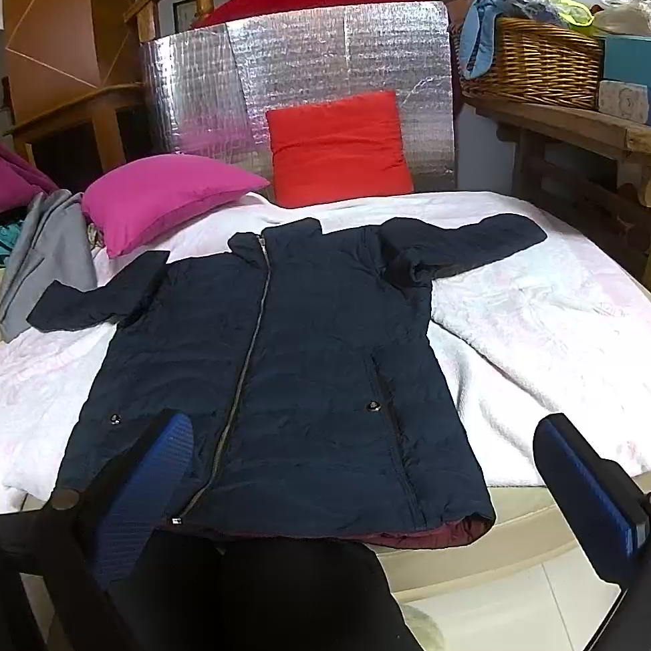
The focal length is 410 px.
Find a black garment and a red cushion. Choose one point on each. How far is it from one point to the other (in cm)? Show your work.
Black garment: at (291, 344), depth ~ 55.1 cm
Red cushion: at (332, 151), depth ~ 118.4 cm
Gap across the image ~ 49.5 cm
Depth gap = 118.4 - 55.1 = 63.3 cm
Distance = sqrt(gap across the image**2 + depth gap**2) = sqrt(49.5**2 + 63.3**2) = 80.4 cm
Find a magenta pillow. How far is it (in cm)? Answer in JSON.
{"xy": [146, 196], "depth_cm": 81.6}
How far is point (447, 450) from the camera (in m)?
0.379
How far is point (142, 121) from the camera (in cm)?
121.2
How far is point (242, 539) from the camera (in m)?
0.292
